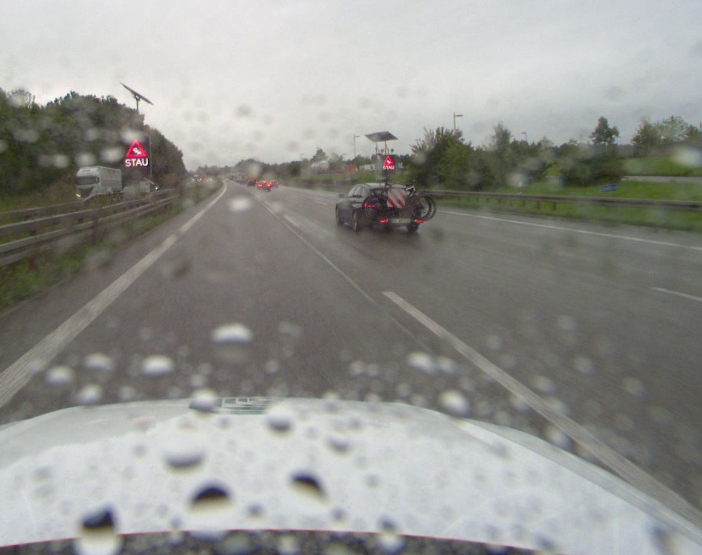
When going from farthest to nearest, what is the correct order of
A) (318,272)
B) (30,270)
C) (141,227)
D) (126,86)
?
(126,86) > (141,227) > (318,272) > (30,270)

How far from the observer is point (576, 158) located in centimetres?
3566

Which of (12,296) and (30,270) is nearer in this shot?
(12,296)

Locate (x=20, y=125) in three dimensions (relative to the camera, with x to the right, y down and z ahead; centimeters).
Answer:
(-4242, -1870, 6608)

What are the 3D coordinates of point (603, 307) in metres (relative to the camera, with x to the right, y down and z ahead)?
(2.84, 0.28, 7.71)

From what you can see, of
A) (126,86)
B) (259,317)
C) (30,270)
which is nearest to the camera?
(259,317)

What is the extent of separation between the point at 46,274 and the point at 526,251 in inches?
375

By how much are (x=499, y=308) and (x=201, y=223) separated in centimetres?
1615

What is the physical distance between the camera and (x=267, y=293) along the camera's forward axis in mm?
8045

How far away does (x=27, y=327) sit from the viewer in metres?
5.94

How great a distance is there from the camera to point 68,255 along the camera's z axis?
988cm

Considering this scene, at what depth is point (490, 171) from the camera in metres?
42.3

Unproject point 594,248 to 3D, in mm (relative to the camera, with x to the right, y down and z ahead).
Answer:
(5004, -718, 13791)

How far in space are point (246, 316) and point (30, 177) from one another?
74.0 meters

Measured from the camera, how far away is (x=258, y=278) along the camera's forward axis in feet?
30.4

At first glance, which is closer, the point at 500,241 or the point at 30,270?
the point at 30,270

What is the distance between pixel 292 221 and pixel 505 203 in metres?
14.3

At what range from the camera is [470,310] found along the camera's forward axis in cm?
737

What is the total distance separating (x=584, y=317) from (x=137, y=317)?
16.2ft

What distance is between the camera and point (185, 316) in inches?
260

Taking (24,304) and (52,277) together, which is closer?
(24,304)

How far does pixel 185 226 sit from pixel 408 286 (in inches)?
501

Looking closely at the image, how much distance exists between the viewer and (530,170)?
41.9 meters
